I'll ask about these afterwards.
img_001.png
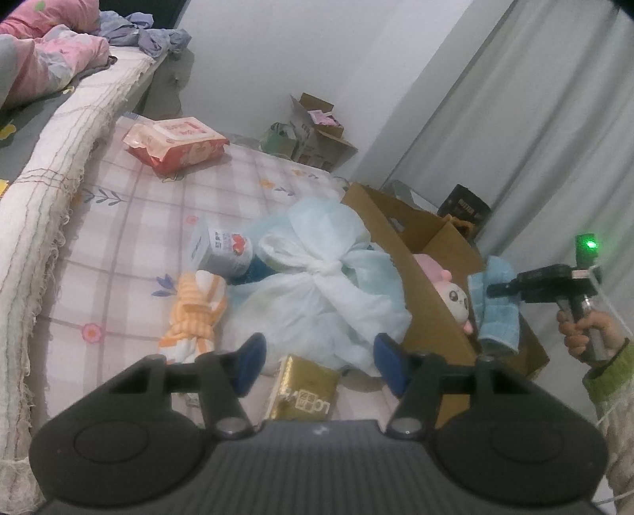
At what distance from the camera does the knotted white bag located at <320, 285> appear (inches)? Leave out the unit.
10.9

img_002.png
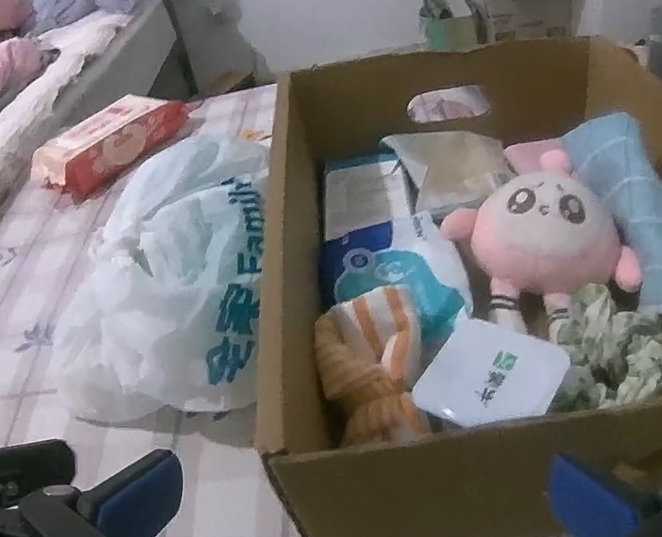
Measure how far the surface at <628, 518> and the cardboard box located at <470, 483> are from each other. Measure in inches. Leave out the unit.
5.1

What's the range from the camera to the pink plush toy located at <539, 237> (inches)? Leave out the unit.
13.3

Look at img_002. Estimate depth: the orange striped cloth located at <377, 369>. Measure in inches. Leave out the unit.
11.1

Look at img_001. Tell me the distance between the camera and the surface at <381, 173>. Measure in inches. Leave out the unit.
74.7

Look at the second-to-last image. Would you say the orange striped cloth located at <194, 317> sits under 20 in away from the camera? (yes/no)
Yes.

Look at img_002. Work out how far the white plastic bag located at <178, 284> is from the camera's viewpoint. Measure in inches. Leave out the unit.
12.6

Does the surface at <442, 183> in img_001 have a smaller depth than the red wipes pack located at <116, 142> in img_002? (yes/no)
No.

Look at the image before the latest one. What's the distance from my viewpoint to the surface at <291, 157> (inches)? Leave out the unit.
72.6

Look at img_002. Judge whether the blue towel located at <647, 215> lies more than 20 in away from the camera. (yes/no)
No.

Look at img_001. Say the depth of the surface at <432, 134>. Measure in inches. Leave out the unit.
66.9

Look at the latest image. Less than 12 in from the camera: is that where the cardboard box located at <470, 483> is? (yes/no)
Yes.

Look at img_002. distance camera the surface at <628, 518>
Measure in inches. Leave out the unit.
3.2

